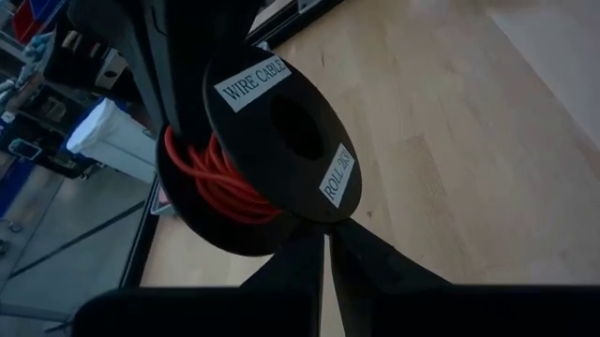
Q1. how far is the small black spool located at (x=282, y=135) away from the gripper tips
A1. 3.6 centimetres

